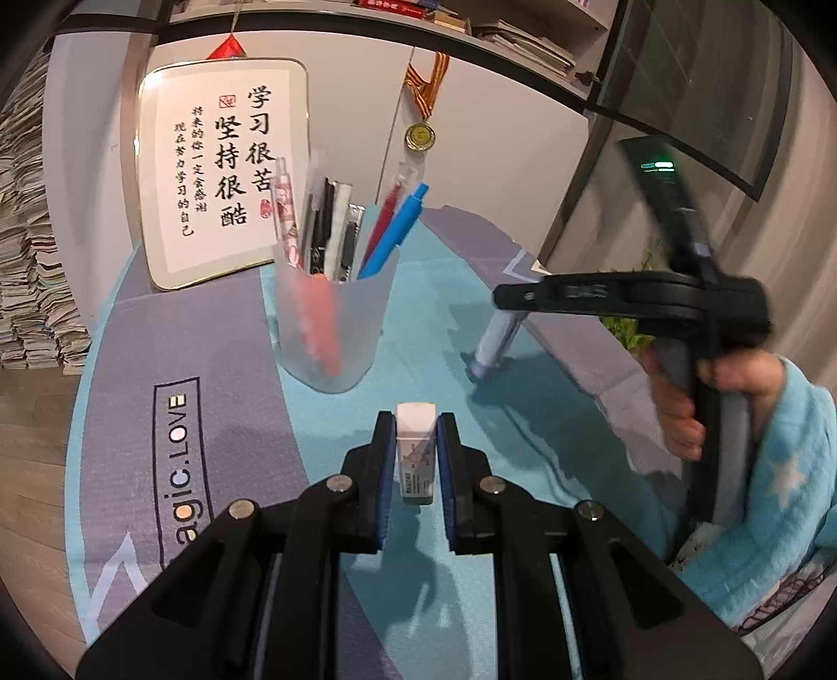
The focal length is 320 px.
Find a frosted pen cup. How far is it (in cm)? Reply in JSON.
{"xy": [329, 322], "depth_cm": 17.5}
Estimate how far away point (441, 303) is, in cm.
33.2
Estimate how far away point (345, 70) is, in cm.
42.2
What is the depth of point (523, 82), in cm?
54.2
